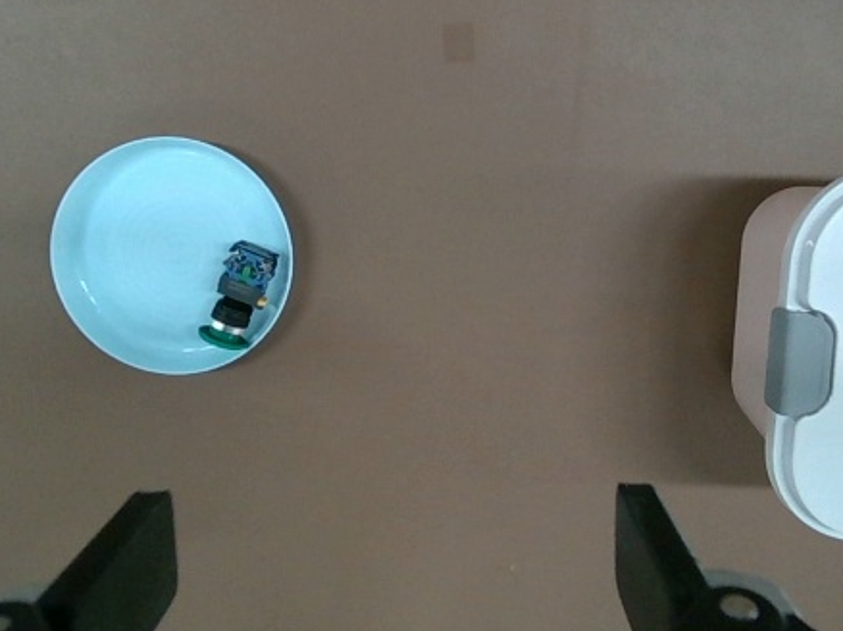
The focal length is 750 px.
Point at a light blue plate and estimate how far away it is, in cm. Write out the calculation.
Location: (147, 224)
Edge pixels: (51, 255), (291, 255)
Size in pixels = 291 - 51 = 240 px
Actual size ≈ 18.1 cm
Depth = focal length * actual size / size in pixels = 750 * 18.1 / 240 = 56.6 cm
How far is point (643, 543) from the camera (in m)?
0.125
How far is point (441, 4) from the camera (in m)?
0.566
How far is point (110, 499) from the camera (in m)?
0.609
